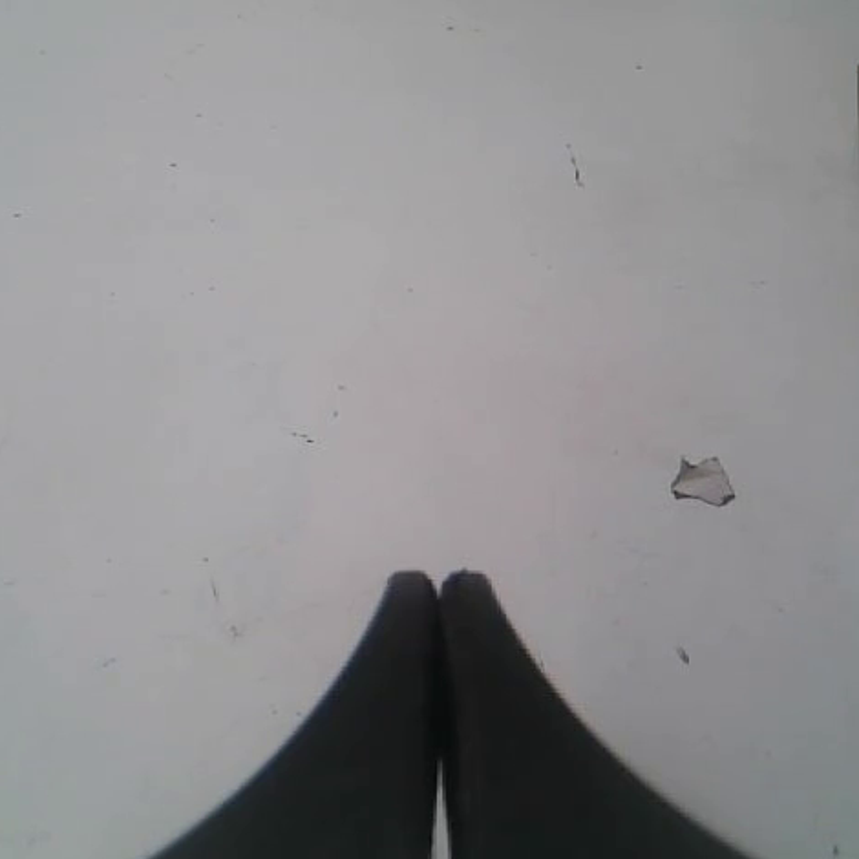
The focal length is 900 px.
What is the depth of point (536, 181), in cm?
46.5
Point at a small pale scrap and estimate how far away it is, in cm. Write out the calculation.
Location: (702, 479)
Endpoints: (673, 481), (728, 481)
Size in the image = 728 - 673 = 55 px
Actual size ≈ 1.9 cm
Distance from the camera = focal length * actual size / size in the image = 900 * 1.9 / 55 = 31.1 cm
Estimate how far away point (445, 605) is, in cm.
10.4
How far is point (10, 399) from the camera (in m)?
0.342
